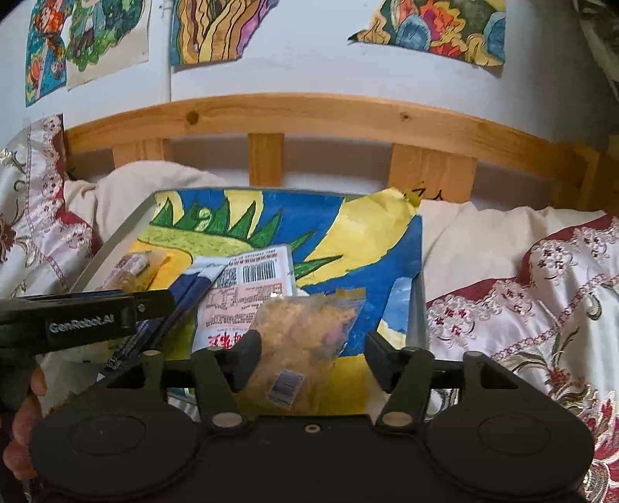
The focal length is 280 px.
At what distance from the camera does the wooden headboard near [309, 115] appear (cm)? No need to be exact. 33 centimetres, roughly.
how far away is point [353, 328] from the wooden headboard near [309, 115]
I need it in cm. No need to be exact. About 26 centimetres.
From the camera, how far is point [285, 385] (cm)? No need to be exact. About 15 centimetres.
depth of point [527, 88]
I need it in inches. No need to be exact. That's 11 inches.
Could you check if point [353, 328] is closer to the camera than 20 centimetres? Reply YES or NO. NO.
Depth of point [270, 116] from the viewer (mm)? Point [270, 116] sits about 335 millimetres away.
